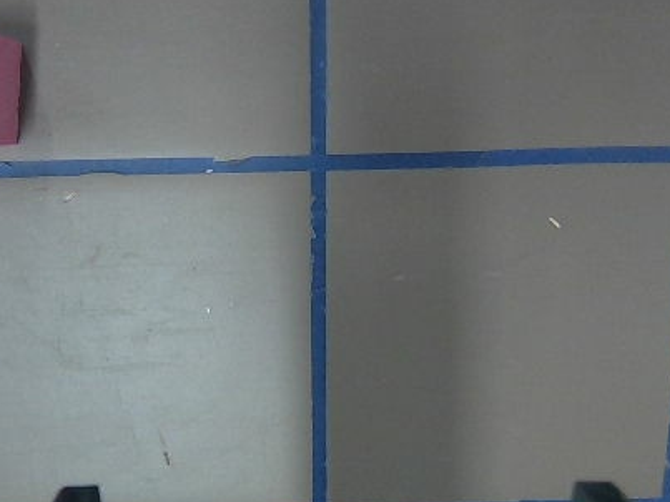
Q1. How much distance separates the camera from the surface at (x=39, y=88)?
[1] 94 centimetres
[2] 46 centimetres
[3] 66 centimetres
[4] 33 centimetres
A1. [2] 46 centimetres

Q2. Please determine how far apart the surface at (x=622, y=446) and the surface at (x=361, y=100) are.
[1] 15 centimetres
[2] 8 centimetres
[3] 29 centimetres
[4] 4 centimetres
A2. [3] 29 centimetres

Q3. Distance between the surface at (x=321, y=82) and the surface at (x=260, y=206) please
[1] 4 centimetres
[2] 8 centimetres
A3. [2] 8 centimetres

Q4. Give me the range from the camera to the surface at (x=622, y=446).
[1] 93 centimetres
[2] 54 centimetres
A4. [2] 54 centimetres

